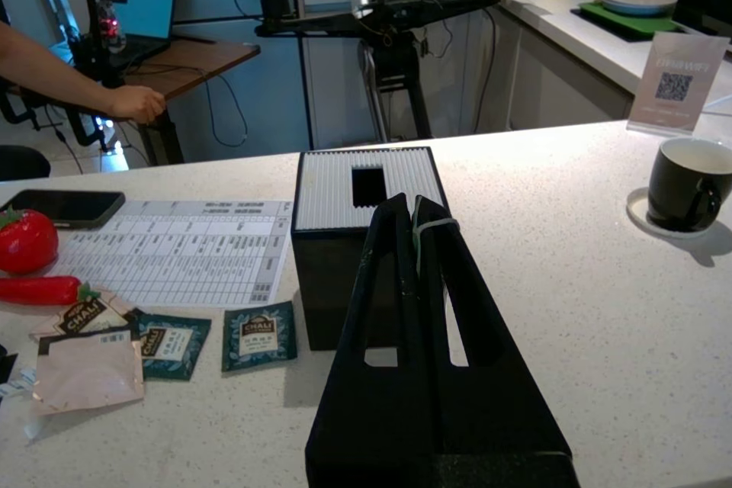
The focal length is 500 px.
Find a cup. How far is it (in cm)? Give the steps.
Pixel: (698, 166)
Edges: (680, 231), (706, 140)
Span in pixels = √((706 - 680)² + (231 - 140)²) = 95 px
Real span ≈ 11.9 cm
Depth = focal length × real span / span in pixels = 500 × 11.9 / 95 = 62.6 cm
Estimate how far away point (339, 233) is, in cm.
38.5
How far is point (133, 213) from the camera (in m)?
0.69
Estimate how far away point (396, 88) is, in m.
1.62
